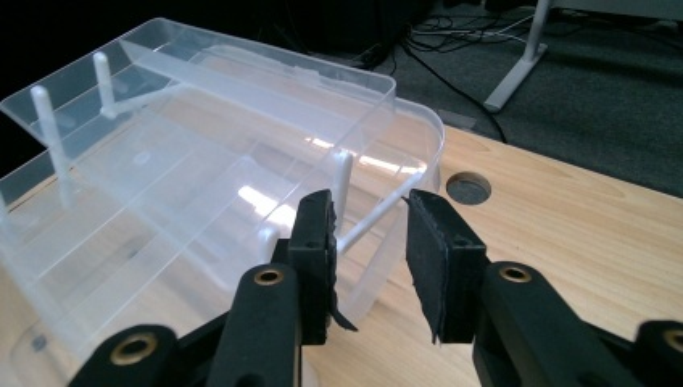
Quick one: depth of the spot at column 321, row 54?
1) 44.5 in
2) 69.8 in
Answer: 2
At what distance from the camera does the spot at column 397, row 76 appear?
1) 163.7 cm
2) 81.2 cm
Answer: 1
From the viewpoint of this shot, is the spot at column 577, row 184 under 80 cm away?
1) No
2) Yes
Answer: 2
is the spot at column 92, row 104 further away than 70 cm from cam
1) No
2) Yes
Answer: 1
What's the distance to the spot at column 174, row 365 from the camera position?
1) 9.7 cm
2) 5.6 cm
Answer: 2
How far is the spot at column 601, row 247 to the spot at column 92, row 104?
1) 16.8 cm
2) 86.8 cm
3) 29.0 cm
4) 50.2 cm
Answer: 4
